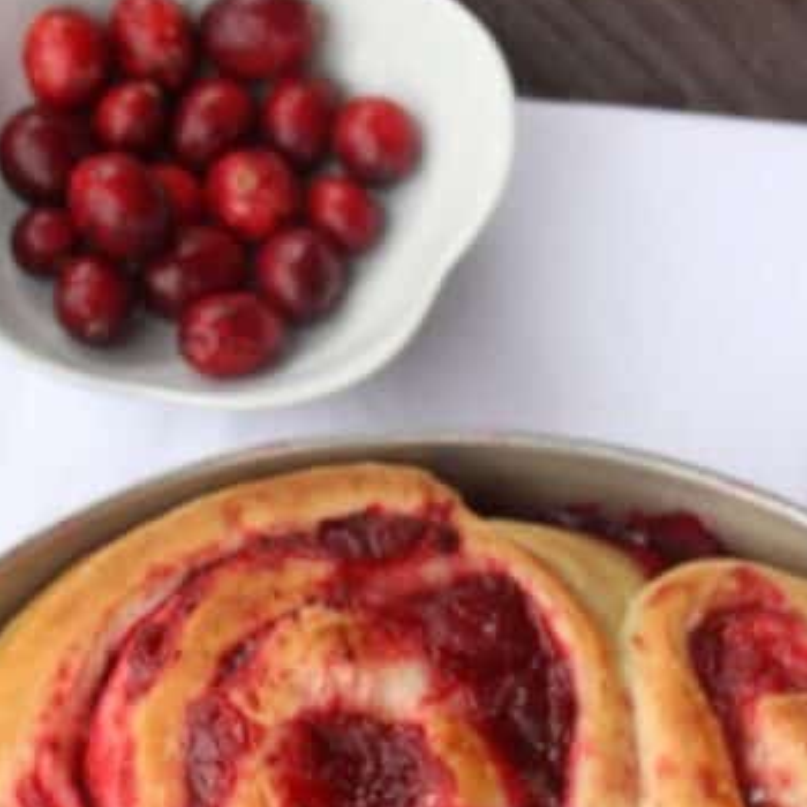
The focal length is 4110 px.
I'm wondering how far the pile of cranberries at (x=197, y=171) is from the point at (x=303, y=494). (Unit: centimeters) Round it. The distance from the point at (x=303, y=494) to the pile of cranberries at (x=197, y=171) is 9 centimeters.
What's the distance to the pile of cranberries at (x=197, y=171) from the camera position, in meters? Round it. The pile of cranberries at (x=197, y=171) appears at a camera distance of 0.68 meters.
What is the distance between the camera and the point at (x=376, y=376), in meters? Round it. Measured from the camera, the point at (x=376, y=376) is 0.68 meters away.
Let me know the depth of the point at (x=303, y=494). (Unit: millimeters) The point at (x=303, y=494) lies at roughly 610 millimeters from the camera.
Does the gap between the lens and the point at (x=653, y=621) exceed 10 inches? Yes
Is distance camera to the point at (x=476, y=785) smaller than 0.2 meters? No
